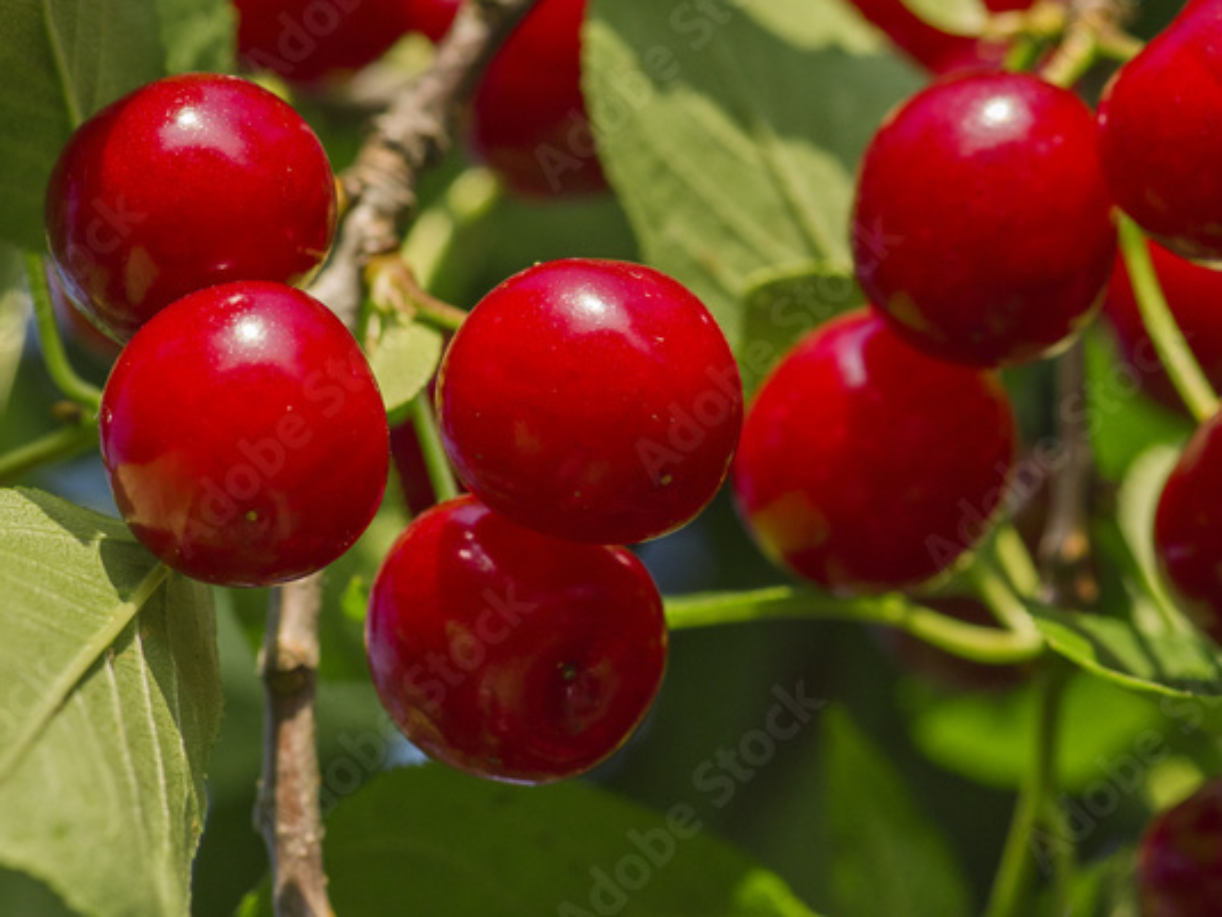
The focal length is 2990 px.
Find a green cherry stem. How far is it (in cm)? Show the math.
Location: (1163, 325)
Endpoints: (1120, 217), (1204, 418)
Size in the image = √((1204 − 1120)² + (418 − 217)²) = 218 px
Actual size ≈ 1.6 cm
Distance = focal length × actual size / size in the image = 2990 × 1.6 / 218 = 21.9 cm
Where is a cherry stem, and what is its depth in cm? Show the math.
Location: (858, 607)
Endpoints: (666, 598), (1040, 639)
Size in the image = √((1040 − 666)² + (639 − 598)²) = 376 px
Actual size ≈ 2.9 cm
Distance = focal length × actual size / size in the image = 2990 × 2.9 / 376 = 23.1 cm
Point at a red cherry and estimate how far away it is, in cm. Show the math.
Location: (245, 436)
Endpoints: (208, 288), (281, 582)
Size in the image = √((281 − 208)² + (582 − 288)²) = 303 px
Actual size ≈ 1.8 cm
Distance = focal length × actual size / size in the image = 2990 × 1.8 / 303 = 17.8 cm
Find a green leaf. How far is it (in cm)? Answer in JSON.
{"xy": [466, 902], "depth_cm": 22.9}
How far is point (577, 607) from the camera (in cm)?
19.1
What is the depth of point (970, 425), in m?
0.216
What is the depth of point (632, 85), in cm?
23.7
